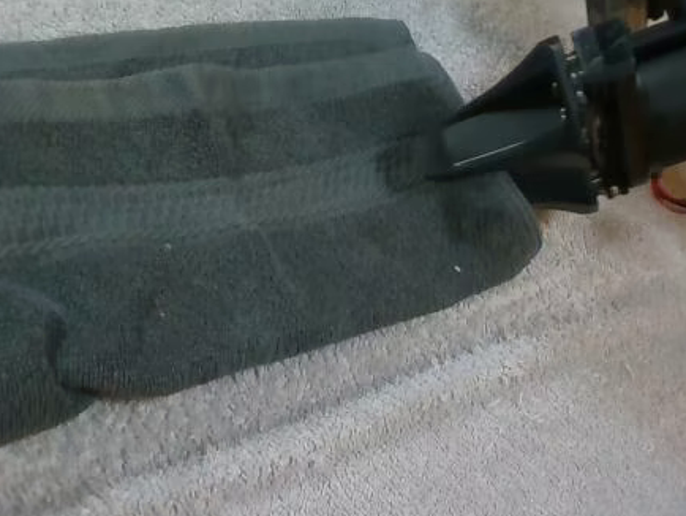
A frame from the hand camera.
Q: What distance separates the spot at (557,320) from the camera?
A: 38.9cm.
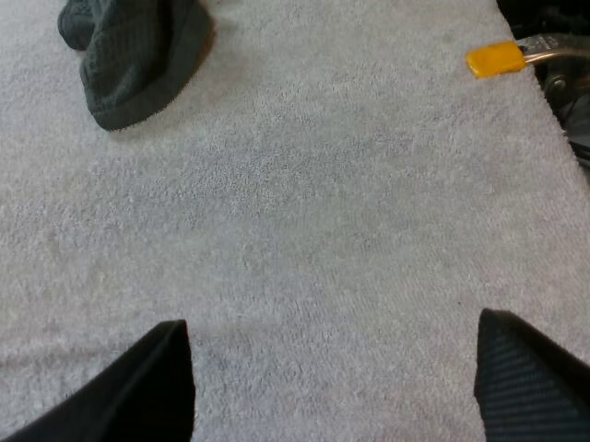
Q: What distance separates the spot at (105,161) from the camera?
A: 35.2cm.
